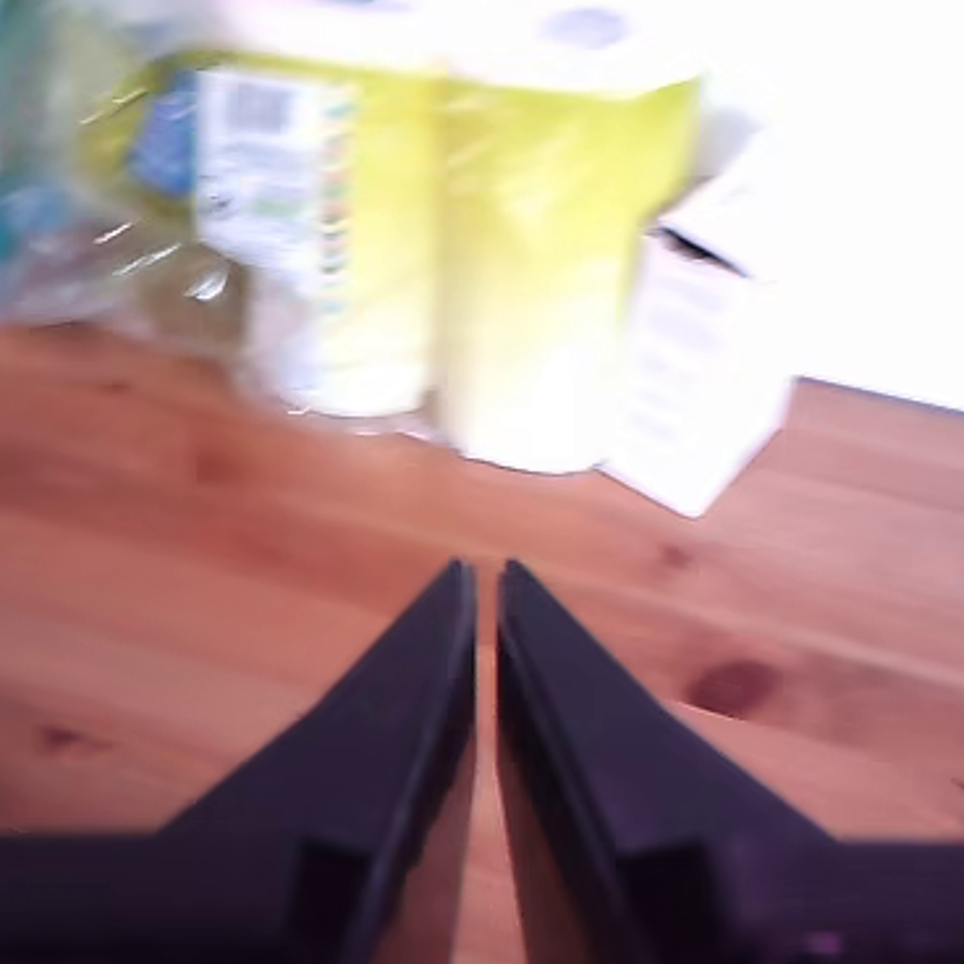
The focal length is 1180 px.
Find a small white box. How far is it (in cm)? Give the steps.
Location: (705, 383)
Edge pixels: (682, 512), (742, 167)
Size in pixels = √((742 − 682)² + (512 − 167)²) = 350 px
Physical size ≈ 17.2 cm
Distance = focal length × physical size ÷ size in pixels = 1180 × 17.2 ÷ 350 = 58.0 cm
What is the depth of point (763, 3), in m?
0.550
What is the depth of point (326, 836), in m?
0.076
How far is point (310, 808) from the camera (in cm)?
8.1
